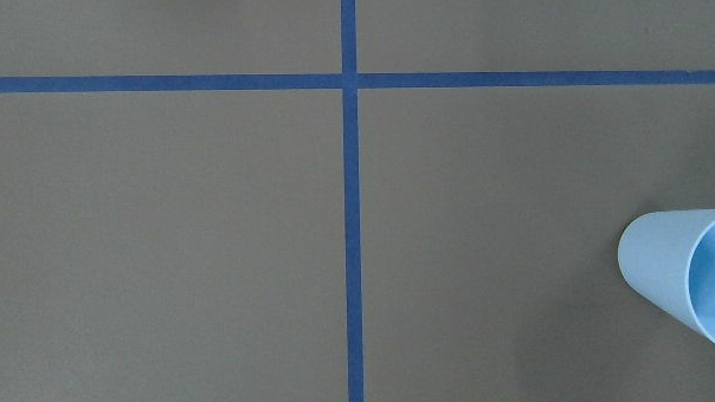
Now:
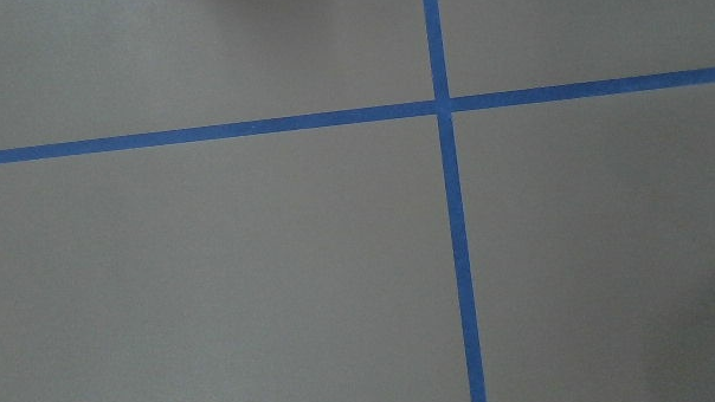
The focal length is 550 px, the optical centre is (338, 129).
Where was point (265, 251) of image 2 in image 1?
[145, 218]
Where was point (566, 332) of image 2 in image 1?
[446, 316]
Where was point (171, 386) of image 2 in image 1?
[22, 360]
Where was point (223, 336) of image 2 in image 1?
[88, 308]
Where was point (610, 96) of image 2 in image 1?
[510, 88]
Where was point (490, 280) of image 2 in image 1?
[379, 262]
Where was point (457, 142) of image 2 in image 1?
[360, 119]
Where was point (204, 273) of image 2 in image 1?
[72, 239]
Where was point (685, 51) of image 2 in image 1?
[583, 52]
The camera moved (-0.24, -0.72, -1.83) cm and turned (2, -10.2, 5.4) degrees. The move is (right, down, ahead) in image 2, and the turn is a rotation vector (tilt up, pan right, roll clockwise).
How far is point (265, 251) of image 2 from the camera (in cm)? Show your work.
Same point in image 1: (145, 218)
Lens distortion: small
Corrected for the turn = (145, 218) rotated by (-2, 10.2, -5.4) degrees = (258, 246)
Shift in x = 258 - 265 = -7 px, too small to triangulate
Depth ~ 38.4 cm
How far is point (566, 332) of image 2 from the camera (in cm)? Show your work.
Same point in image 1: (446, 316)
Lens distortion: small
Corrected for the turn = (446, 316) rotated by (-2, 10.2, -5.4) degrees = (574, 332)
Shift in x = 574 - 566 = 8 px, too small to triangulate
Depth ~ 35.7 cm
